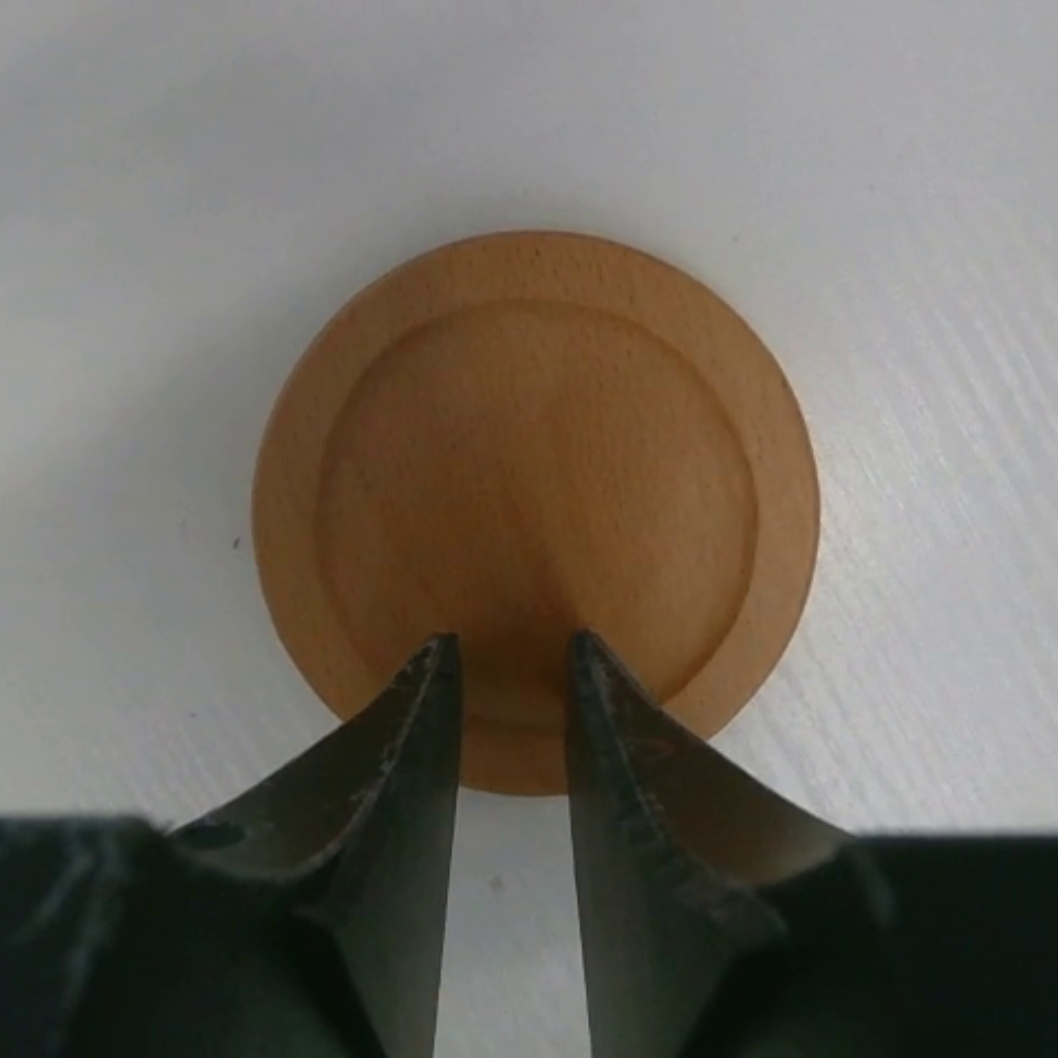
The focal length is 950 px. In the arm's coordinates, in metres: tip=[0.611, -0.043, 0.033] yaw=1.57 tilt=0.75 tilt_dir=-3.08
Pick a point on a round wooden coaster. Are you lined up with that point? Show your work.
Round wooden coaster: at (534, 483)
Where the gripper would land, going straight down: (512, 647)
Error right in the picture ≈ 0.003 m
Error up in the picture ≈ 0.026 m
Picture right, in the arm's axes = (cos(yaw), sin(yaw)) = (cos(1.57), sin(1.57)) = (0.001, 1.000)
Picture up, in the arm's axes = (-sin(yaw), cos(yaw)) = (-1.000, 0.001)
Move = error right × picture right + error up × picture up = 0.003 × (0.001, 1.000) + 0.026 × (-1.000, 0.001) = (-0.026, 0.003) m
Target = tip + move = (0.611, -0.043) + (-0.026, 0.003) = (0.585, -0.040) m
Distance to move = √((-0.026)² + 0.003²) = 0.026 m
Lined up (within 0.02 m)? 0.026 ≥ 0.02, so no
